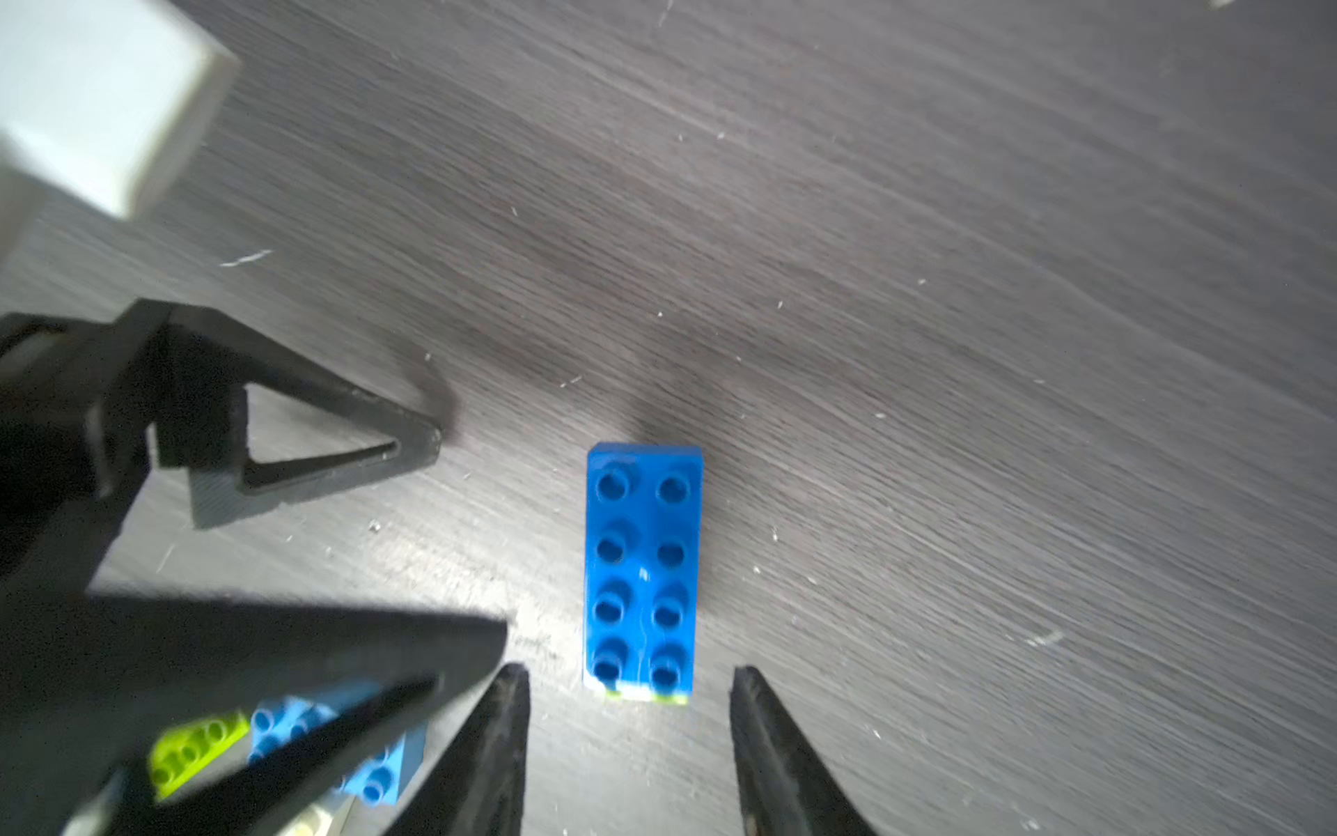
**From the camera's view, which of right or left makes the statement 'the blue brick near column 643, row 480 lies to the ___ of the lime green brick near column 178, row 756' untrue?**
Left.

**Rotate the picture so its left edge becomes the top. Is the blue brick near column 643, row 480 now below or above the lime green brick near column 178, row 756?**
Below.

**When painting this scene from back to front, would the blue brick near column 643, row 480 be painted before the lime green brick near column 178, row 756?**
No.

